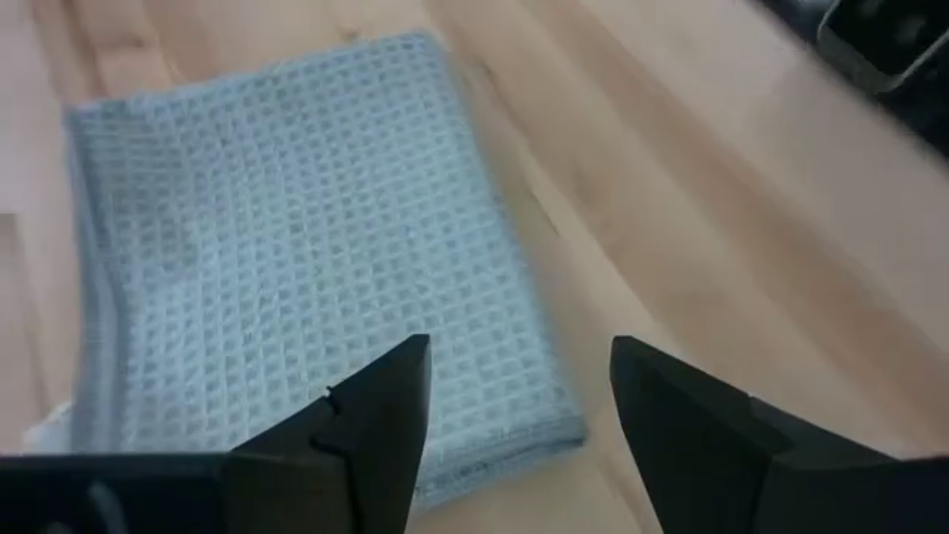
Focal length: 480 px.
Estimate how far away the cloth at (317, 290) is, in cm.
18.5
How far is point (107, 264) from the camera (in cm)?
19.3
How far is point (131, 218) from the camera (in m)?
0.200
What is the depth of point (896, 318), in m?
0.175
